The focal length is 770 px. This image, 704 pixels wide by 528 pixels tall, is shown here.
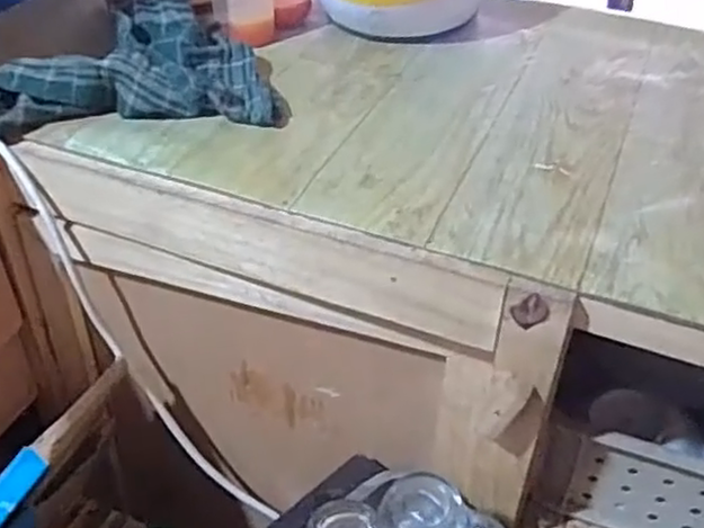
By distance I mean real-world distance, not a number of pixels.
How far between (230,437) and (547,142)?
49.9 centimetres

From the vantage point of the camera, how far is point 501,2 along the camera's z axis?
101.0 cm

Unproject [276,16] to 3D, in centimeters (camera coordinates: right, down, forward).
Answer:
(-9.6, -31.3, 96.9)

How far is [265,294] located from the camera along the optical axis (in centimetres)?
74.4

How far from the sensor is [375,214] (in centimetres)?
67.0

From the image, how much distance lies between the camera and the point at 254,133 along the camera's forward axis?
30.33 inches

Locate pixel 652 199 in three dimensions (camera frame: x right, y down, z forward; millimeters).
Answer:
(267, -57, 700)

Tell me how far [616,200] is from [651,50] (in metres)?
0.34

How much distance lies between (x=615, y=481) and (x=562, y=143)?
1.115 feet

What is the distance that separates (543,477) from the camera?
82.4cm

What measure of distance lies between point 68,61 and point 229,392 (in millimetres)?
401

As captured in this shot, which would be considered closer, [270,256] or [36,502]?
[270,256]

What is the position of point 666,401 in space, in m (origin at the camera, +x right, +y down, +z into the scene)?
(0.337, 0.147, 0.850)

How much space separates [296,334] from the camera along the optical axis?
81.9 cm

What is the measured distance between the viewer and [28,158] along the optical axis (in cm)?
75.9

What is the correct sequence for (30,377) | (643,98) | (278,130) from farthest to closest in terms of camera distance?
(30,377) > (643,98) > (278,130)

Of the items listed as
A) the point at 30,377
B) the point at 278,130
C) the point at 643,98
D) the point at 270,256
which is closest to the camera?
the point at 270,256

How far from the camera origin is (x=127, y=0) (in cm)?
89.6

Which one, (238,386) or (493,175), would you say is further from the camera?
(238,386)

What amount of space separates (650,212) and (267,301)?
0.36m

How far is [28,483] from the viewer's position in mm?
729

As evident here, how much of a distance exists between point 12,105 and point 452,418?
0.54m

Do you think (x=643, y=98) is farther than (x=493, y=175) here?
Yes
